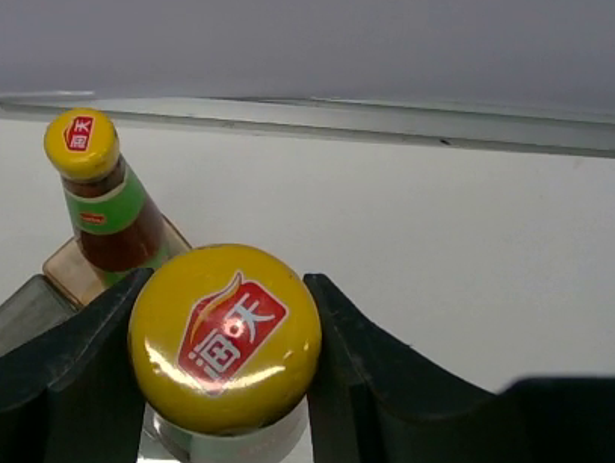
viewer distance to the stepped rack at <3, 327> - 35.3 cm.
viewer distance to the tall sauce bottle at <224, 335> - 10.5 cm.
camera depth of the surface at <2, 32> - 44.0 cm.
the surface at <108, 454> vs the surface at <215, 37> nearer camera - The surface at <108, 454>.
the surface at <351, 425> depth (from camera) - 8.1 cm.
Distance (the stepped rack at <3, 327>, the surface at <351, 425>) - 33.6 cm.
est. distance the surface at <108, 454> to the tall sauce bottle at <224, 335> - 2.8 cm.
